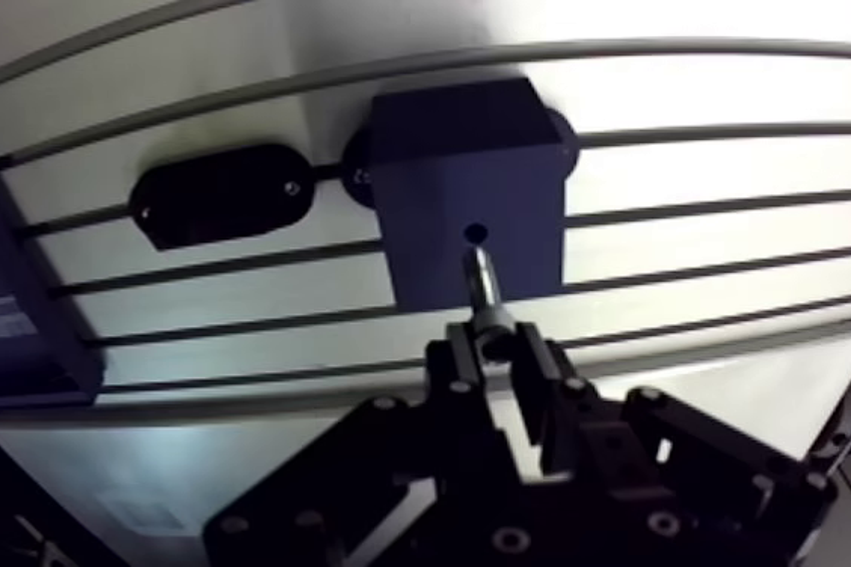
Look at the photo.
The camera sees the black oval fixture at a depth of 28.3 cm.
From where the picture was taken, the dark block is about 20.8 cm away.
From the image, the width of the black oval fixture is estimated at 4.5 cm.
